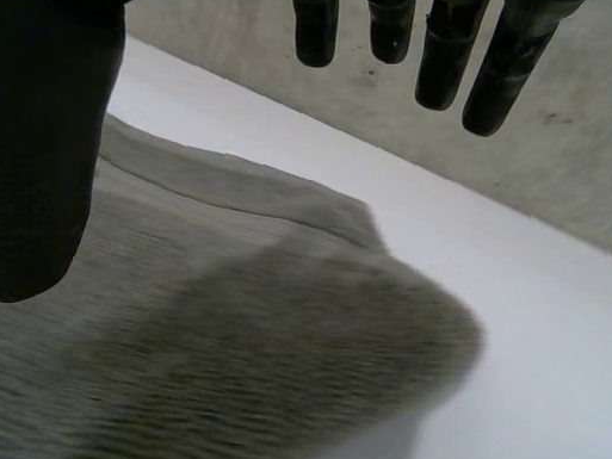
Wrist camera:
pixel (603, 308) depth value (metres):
0.391
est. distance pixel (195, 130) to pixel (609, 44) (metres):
0.411
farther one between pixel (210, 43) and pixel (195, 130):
pixel (210, 43)
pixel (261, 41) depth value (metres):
0.589
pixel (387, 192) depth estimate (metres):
0.464
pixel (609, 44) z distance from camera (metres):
0.465
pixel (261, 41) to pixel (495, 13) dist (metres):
0.271
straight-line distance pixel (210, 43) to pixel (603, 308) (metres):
0.532
